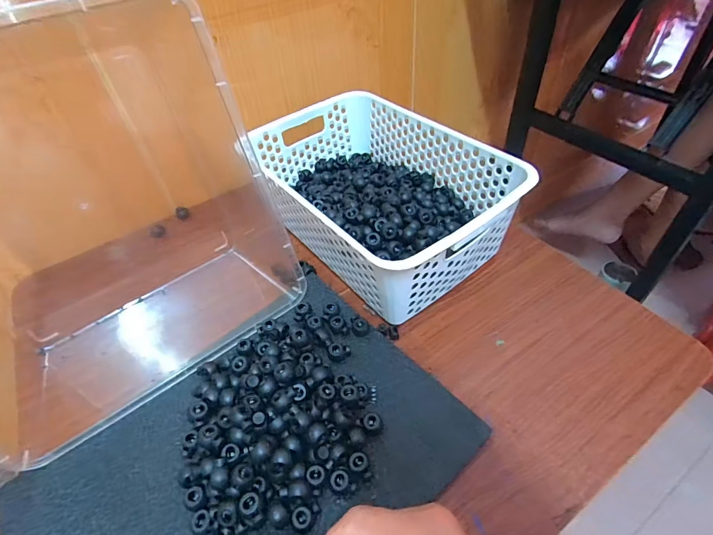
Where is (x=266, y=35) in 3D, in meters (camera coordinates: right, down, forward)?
(-0.119, -0.309, 0.517)

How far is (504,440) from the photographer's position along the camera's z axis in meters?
0.330

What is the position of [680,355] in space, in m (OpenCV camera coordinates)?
(0.306, 0.083, 0.368)

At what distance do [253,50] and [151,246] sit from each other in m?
0.299

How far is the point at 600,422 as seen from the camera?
13.18 inches

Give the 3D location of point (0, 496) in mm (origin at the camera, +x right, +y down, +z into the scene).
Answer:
(-287, 184, 313)

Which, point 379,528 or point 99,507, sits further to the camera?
point 99,507

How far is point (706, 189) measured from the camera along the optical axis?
550 millimetres

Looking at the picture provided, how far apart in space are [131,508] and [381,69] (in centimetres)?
63.6

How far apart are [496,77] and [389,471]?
74.1 cm

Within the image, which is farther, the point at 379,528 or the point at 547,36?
the point at 547,36

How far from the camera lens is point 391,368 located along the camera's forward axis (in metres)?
0.371

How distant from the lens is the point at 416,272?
0.348m

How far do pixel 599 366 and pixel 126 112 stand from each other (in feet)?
1.954

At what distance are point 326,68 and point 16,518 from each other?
0.604 metres

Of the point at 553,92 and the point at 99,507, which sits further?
the point at 553,92

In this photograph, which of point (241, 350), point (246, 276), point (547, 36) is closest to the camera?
point (241, 350)

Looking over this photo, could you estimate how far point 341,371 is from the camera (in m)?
0.375

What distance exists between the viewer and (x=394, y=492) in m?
0.300

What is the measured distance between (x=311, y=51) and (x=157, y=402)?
489 millimetres

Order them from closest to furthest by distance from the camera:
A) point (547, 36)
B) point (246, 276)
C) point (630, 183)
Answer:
point (246, 276) → point (547, 36) → point (630, 183)

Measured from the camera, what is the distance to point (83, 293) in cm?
47.4

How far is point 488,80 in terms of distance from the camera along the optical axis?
77.5 cm
